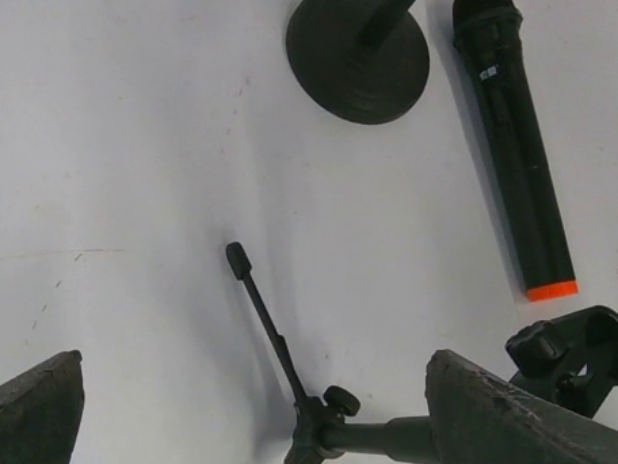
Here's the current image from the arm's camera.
Right now, the black microphone located at column 485, row 14 is 38.8 cm from the gripper tips.
